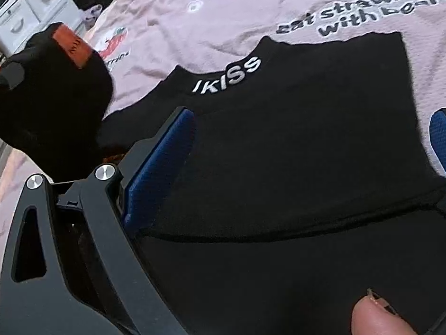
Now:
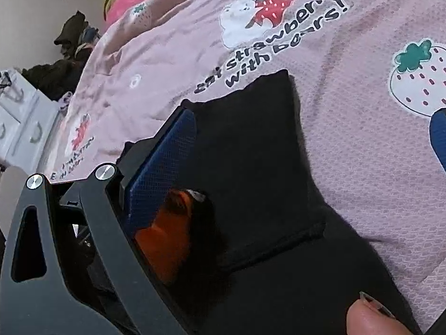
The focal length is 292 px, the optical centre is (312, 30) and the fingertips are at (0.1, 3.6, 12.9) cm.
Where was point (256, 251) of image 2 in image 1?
[344, 216]
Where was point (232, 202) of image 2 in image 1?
[321, 156]
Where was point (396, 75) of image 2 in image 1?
out of view
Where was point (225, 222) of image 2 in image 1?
[306, 176]
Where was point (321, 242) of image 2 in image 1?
[430, 213]
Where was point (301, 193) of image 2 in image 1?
[409, 160]
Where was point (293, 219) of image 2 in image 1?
[399, 185]
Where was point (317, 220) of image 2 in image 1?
[433, 189]
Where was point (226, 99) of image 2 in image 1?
[321, 47]
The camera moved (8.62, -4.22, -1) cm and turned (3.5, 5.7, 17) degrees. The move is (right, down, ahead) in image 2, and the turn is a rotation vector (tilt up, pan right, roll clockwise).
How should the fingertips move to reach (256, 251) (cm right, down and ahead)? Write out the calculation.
Same point in image 1: (344, 216)
Lens distortion: too large to triangulate
Depth by eye ≈ 16.9 cm
Right of the camera ≈ -4.3 cm
Down from the camera ≈ 16.6 cm
From the fingertips = (right, down, depth) − fingertips = (-4.3, 16.6, 16.9) − (0.1, 3.6, 12.9) = (-4.4, 13.0, 4.0) cm
Would the fingertips close on that exact spot? no
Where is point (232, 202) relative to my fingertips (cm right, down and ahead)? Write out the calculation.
Same point in image 1: (321, 156)
Lens distortion: too large to triangulate
Depth by eye ≈ 21.1 cm
Right of the camera ≈ -6.8 cm
Down from the camera ≈ 14.7 cm
From the fingertips = (right, down, depth) − fingertips = (-6.8, 14.7, 21.1) − (0.1, 3.6, 12.9) = (-6.9, 11.1, 8.2) cm
Would the fingertips close on that exact spot? no
